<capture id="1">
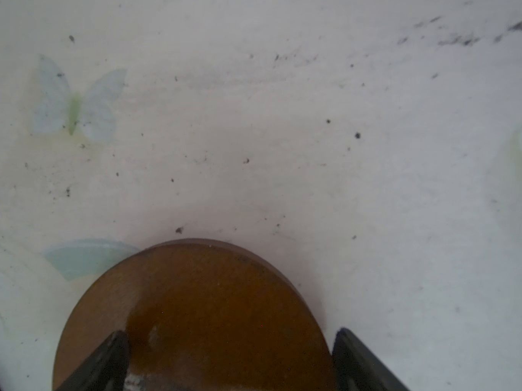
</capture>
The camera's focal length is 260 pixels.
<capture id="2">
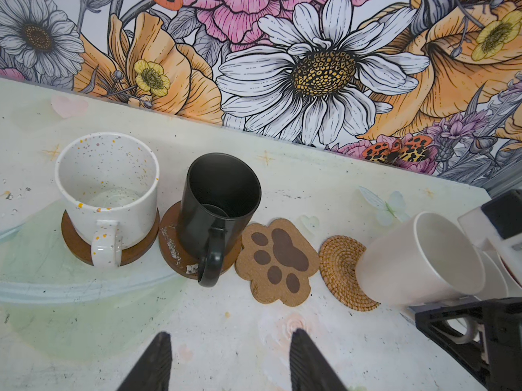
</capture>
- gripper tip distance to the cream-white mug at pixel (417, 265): 0.247 m
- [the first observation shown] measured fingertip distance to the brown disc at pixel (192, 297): 0.023 m
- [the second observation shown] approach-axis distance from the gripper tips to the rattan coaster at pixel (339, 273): 0.224 m
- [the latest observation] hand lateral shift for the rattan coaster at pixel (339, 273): right: 0.158 m
